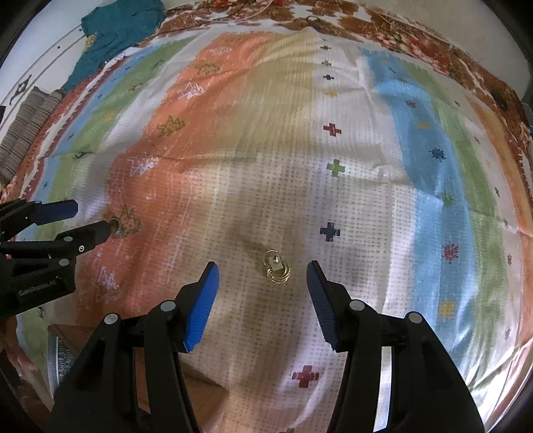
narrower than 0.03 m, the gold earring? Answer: yes
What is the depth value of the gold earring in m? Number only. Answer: 0.15
